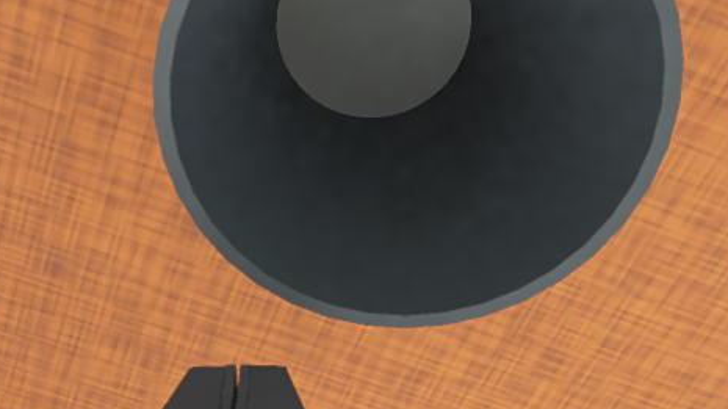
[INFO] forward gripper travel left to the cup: 9 cm.
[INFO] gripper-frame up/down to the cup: Up 3 cm.
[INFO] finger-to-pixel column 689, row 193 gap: 16 cm.
